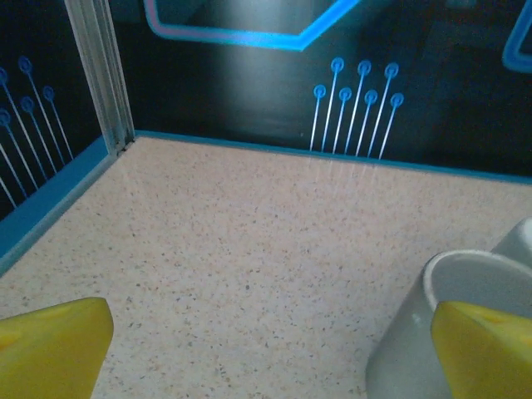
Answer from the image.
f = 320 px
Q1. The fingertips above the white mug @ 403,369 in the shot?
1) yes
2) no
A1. 1) yes

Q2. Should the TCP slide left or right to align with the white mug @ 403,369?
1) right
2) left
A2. 1) right

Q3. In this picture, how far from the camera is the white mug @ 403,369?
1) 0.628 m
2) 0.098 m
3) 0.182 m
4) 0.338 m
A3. 3) 0.182 m

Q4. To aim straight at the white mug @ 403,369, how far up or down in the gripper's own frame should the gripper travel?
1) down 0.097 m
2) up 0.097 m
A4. 1) down 0.097 m

